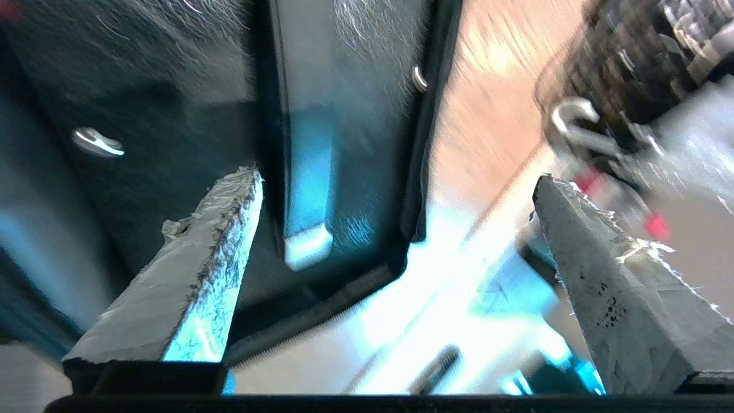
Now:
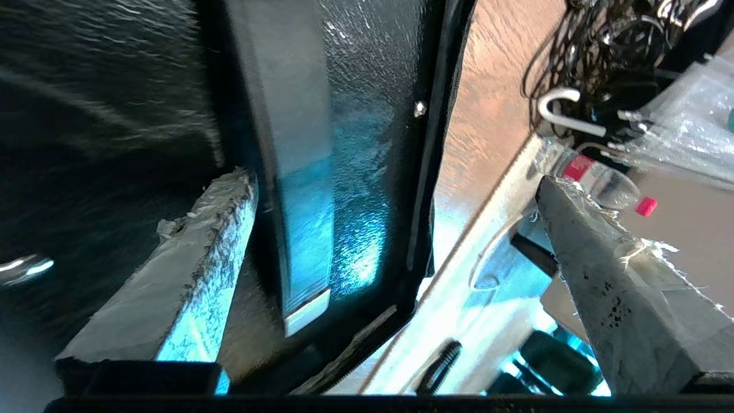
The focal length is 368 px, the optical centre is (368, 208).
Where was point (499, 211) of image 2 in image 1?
[508, 220]
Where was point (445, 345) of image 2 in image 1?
[447, 354]
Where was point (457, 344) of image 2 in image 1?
[459, 355]
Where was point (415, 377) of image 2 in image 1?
[414, 384]
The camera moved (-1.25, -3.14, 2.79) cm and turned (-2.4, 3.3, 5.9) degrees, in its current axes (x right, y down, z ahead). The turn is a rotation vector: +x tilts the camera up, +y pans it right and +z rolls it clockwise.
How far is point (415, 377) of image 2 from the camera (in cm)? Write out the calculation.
In image 1: (414, 384)
Lens distortion: small
Corrected for the turn = (414, 384) rotated by (2.4, -3.3, -5.9) degrees = (409, 360)
Disparity in y = 360 − 377 = -17 px
Pixels from centre = 360 − 208 = 152 px
Depth = (focal length × move down − pixels from centre × move ahead) / disparity = (368 × (-3.14) − 152 × 2.79) / (-17) = (-1155.52 − 424.08) / (-17) = -1579.6 / (-17) = 92.9 cm
